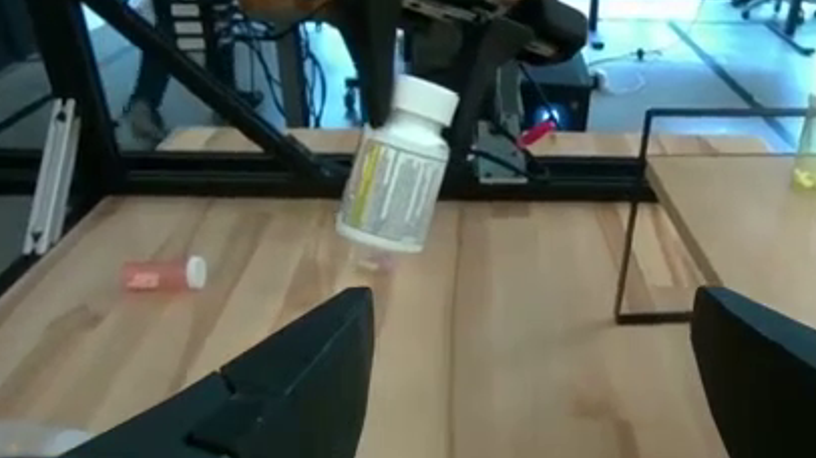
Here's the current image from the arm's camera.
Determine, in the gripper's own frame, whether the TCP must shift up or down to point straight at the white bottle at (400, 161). down
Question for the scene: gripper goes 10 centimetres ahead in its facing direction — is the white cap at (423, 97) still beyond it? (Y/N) Y
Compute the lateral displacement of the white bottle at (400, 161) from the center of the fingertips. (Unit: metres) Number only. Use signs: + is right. -0.058
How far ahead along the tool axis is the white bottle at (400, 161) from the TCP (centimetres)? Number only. 23.7
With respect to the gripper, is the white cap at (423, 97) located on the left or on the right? left
